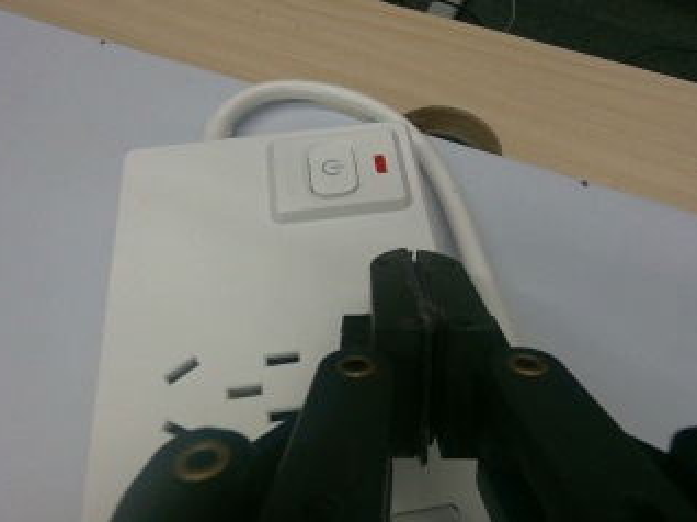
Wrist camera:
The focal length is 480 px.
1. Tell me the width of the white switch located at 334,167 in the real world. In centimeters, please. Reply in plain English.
Side to side, the width of the white switch located at 334,167 is about 1.3 centimeters.
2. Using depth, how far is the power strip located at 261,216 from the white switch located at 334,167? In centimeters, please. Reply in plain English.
Measured in 3D, the distance from the power strip located at 261,216 to the white switch located at 334,167 is 2.4 centimeters.
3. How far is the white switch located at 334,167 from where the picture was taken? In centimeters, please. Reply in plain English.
The camera is separated from the white switch located at 334,167 by 13.4 centimeters.
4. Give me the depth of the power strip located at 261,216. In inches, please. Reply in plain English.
The distance between the lens and the power strip located at 261,216 is 5.1 inches.
